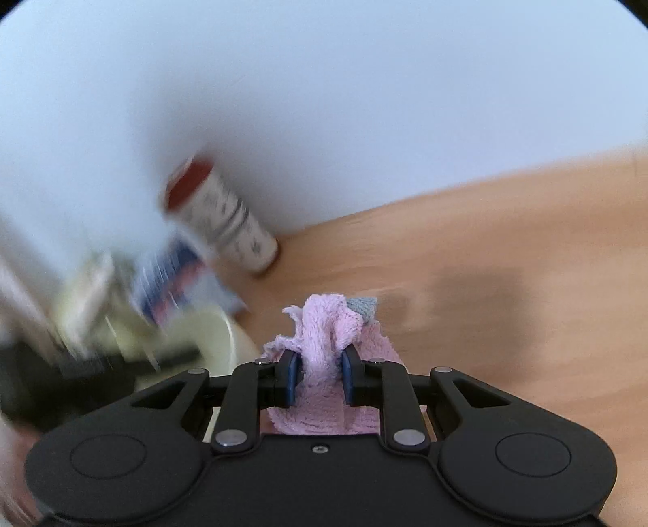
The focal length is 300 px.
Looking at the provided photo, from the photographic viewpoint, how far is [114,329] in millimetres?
409

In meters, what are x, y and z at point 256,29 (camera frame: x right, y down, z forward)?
(-0.063, -0.261, 0.229)

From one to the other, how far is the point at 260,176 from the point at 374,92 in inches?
8.19

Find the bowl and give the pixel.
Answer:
(211, 337)

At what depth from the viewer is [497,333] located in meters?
0.22

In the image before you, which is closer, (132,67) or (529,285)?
(529,285)

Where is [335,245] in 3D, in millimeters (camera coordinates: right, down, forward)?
(24, -49, 416)

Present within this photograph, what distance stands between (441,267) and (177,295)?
352 mm

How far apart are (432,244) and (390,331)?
11.0cm

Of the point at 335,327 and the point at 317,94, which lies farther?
the point at 317,94

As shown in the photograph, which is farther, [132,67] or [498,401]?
[132,67]

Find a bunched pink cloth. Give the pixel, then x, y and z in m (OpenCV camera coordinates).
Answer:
[328,324], at (0.005, 0.019, 0.129)

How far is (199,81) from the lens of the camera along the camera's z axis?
29.3cm

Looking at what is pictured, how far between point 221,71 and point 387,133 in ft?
0.68

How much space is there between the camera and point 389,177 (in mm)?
365

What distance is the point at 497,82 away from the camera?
0.701ft

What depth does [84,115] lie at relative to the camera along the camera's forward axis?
13.59 inches

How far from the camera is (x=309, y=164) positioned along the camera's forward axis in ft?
1.25

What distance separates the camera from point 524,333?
8.21 inches
